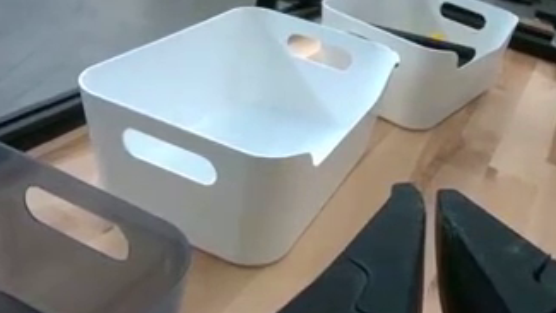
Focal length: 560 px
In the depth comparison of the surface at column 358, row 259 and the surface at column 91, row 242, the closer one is the surface at column 358, row 259.
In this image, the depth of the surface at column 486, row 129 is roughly 500 mm.
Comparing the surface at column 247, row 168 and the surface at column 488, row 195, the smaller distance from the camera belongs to the surface at column 247, row 168.
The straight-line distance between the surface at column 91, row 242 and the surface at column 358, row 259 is 279 mm.
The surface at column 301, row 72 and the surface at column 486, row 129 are 185 mm apart.
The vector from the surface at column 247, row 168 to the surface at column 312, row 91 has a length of 191 mm.
